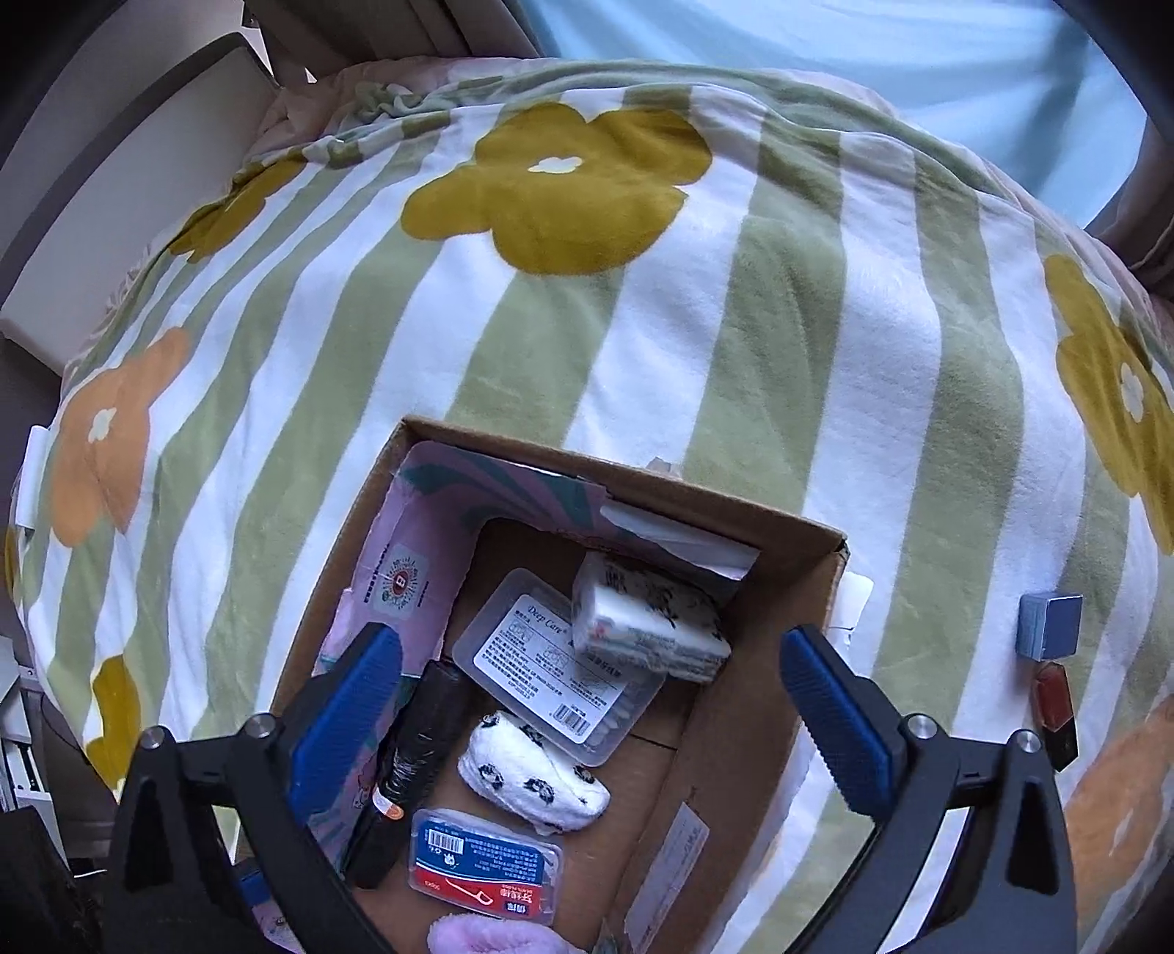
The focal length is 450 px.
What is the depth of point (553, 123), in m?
0.332
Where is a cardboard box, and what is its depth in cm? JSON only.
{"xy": [764, 705], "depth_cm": 12.8}
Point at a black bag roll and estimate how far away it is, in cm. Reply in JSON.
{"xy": [423, 742], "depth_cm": 18.3}
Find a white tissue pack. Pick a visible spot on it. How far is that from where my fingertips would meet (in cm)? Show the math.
Where the fingertips would meet: at (592, 622), depth ≈ 12.9 cm
White tissue pack: at (646, 624), depth ≈ 16.7 cm
Ahead = object depth − fingertip depth = 16.7 − 12.9 = 3.8 cm
Right of the fingertips ≈ 2.1 cm
Down from the fingertips ≈ 1.2 cm
Total distance = √(ahead² + right² + down²) = √(3.8² + 2.1² + 1.2²) = 4.5 cm
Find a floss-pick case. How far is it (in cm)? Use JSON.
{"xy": [485, 867], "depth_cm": 15.6}
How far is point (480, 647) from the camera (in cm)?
19.2
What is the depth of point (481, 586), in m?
0.224
